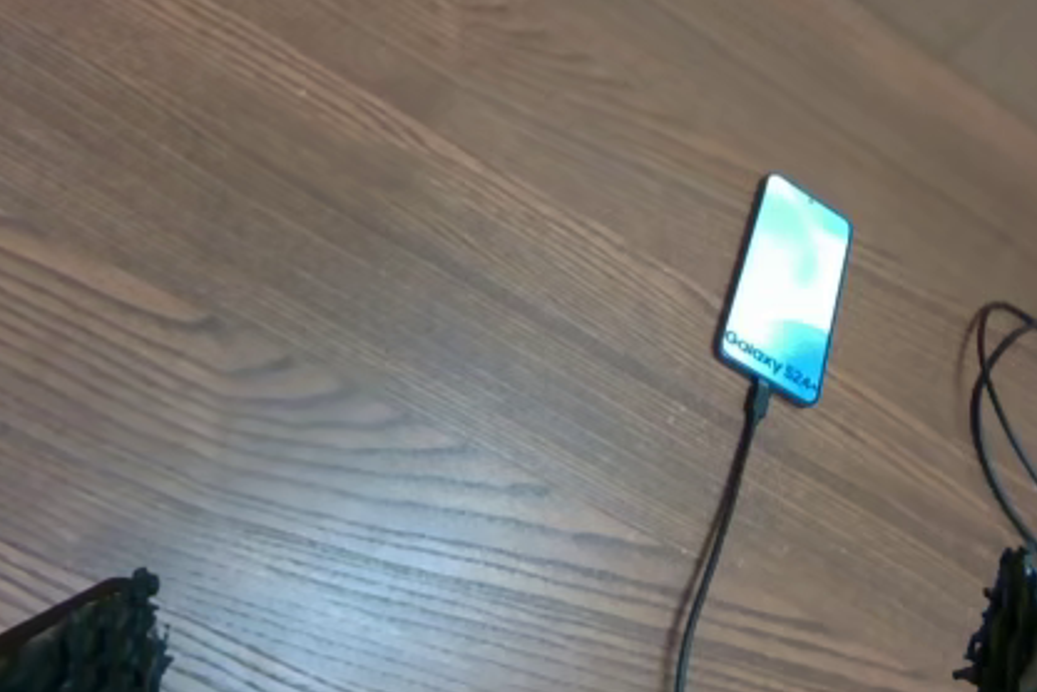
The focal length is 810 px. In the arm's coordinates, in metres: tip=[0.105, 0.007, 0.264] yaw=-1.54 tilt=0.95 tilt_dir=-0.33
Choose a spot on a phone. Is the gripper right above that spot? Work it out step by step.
Phone: pixel (774, 339)
Going straight down, the gripper lands at: (244, 667)
Gap right in the image ≈ 0.285 m
Gap up in the image ≈ 0.193 m
Image right, in the arm's axes = (cos(yaw), sin(yaw)) = (cos(-1.54), sin(-1.54)) = (0.031, -1.000)
Image up, in the arm's axes = (-sin(yaw), cos(yaw)) = (1.000, 0.031)
Move = gap right × image right + gap up × image up = 0.285 × (0.031, -1.000) + 0.193 × (1.000, 0.031) = (0.202, -0.279) m
New position = tip + move = (0.105, 0.007) + (0.202, -0.279) = (0.307, -0.272) m
Length of the move = √(0.202² + (-0.279)²) = 0.344 m
Lined up (within 0.02 m)? 0.344 ≥ 0.02, so no
